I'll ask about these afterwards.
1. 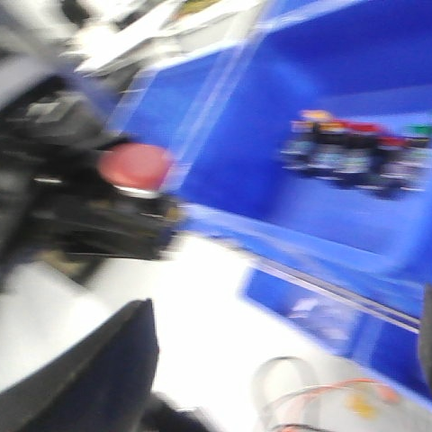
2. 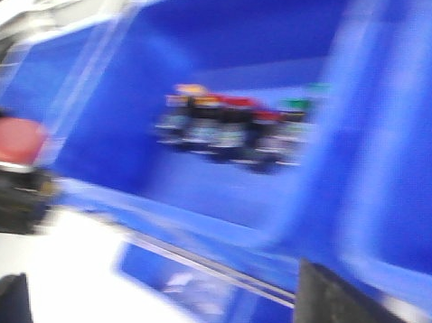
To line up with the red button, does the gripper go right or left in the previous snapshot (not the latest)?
left
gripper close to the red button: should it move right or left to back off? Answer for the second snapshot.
right
